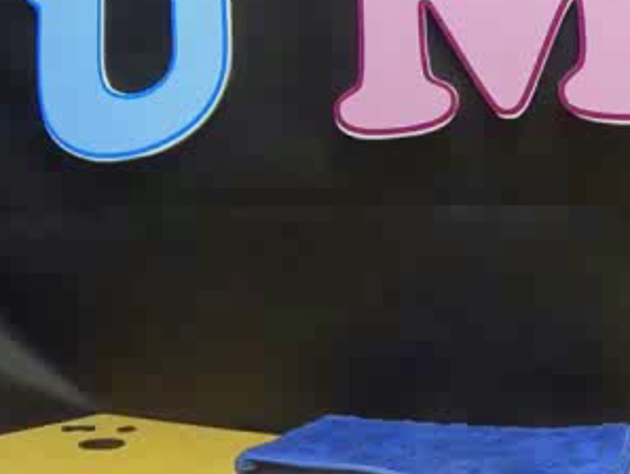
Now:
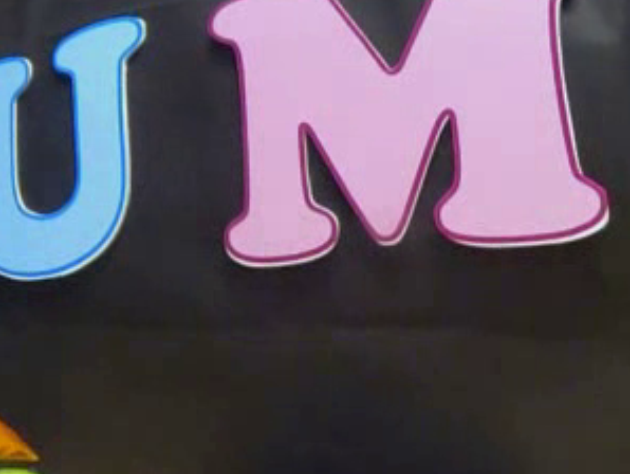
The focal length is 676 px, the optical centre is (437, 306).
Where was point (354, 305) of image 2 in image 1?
[467, 183]
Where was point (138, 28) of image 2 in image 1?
out of view
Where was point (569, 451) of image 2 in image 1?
out of view
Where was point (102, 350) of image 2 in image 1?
[187, 234]
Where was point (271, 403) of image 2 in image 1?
[369, 286]
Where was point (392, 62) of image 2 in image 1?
out of view
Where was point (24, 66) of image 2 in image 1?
out of view
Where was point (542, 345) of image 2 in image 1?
out of view
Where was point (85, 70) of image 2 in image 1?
out of view
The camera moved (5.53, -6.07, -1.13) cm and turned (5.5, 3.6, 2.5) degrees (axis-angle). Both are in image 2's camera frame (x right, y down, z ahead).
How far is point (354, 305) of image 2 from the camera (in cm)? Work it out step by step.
Match in image 1: (467, 183)
Lens distortion: too large to triangulate
Depth ≈ 58.3 cm
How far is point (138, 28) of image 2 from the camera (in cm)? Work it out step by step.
Match in image 1: out of view, so can't triangulate
Depth ≈ 60.1 cm
